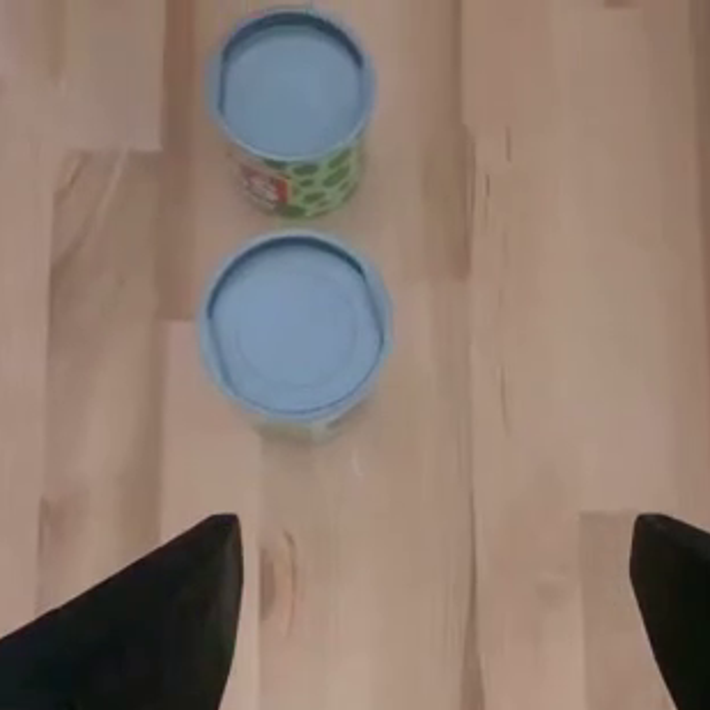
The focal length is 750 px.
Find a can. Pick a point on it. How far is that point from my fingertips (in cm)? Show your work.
Where the fingertips would meet: at (447, 539), depth ≈ 10.9 cm
Can: at (295, 88), depth ≈ 28.8 cm
Ahead = object depth − fingertip depth = 28.8 − 10.9 = 17.9 cm
Right of the fingertips ≈ -4.1 cm
Down from the fingertips ≈ -14.4 cm
Straight-line distance = √(ahead² + right² + down²) = √(17.9² + (-4.1)² + (-14.4)²) = 23.3 cm
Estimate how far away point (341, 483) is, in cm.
32.6
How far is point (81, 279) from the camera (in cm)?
32.7
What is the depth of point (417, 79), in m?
0.348
